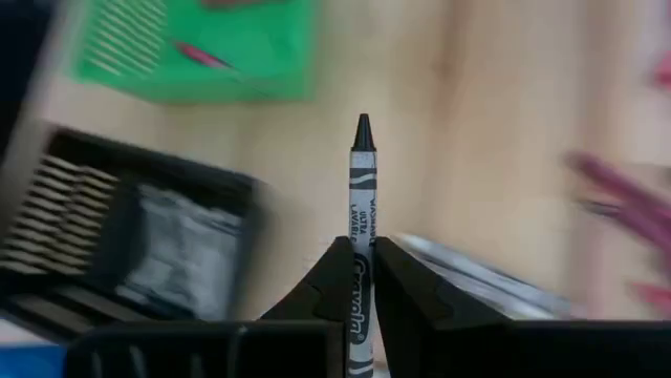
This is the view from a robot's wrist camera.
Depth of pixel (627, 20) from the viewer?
196 millimetres
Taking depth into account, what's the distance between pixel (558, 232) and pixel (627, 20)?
132 millimetres
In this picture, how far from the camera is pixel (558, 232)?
183 millimetres
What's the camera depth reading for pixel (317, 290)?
70 millimetres
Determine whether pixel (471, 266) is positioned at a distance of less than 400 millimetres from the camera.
yes
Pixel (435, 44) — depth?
219 millimetres
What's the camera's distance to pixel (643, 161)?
181 millimetres
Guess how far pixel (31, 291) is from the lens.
204 millimetres
